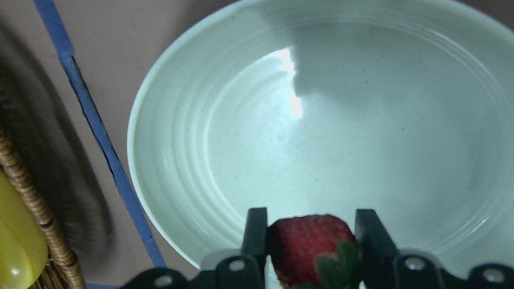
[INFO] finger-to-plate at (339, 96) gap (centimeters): 6
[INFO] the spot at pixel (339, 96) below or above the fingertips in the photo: above
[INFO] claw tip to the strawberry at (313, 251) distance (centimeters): 3
